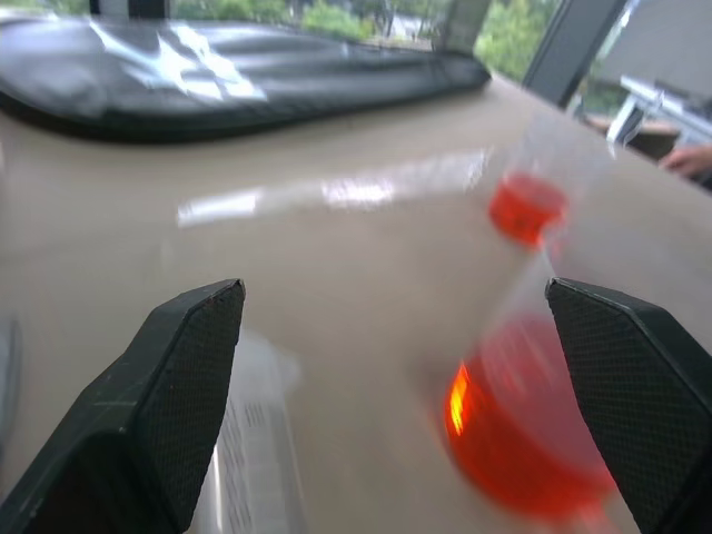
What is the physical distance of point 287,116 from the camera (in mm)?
384

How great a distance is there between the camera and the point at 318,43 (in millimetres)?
501

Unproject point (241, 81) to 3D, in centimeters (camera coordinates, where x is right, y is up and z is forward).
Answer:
(-10.5, 16.9, 38.9)

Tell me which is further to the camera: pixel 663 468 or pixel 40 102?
pixel 40 102

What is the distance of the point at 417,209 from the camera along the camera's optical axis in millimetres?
345

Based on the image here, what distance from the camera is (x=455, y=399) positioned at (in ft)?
0.677

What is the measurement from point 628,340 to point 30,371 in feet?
0.651

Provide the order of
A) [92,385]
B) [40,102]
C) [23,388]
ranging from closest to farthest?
[92,385] < [23,388] < [40,102]

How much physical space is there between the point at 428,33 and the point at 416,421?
660 millimetres

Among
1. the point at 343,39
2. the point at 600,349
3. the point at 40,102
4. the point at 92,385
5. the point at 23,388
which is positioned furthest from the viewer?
the point at 343,39

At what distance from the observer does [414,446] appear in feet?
0.634

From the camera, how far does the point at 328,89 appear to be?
0.430m

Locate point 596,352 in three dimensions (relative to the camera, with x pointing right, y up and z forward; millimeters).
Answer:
(44, -14, 83)

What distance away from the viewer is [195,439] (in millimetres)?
72

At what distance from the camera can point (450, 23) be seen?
0.720 metres

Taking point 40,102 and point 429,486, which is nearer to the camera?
point 429,486

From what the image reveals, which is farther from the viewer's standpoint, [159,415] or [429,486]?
[429,486]

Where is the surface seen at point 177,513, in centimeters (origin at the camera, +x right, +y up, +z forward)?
(-2.7, -3.5, 6.5)

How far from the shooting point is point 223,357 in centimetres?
8.7

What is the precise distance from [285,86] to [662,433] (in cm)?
40.6

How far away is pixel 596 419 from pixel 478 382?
11.2 centimetres

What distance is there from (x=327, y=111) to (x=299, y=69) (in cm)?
6.0
